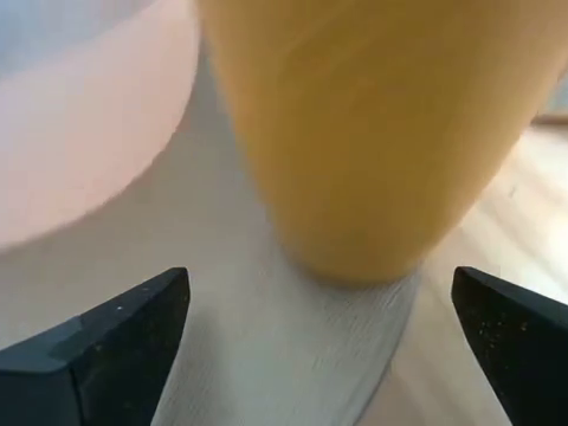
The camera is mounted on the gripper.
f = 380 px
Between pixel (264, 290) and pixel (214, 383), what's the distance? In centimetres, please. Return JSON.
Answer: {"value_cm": 3.2}
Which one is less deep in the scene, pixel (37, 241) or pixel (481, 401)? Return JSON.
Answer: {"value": "pixel (481, 401)"}
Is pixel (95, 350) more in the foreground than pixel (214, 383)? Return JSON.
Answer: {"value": true}
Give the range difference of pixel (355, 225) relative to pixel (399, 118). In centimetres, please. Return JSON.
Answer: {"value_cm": 2.9}
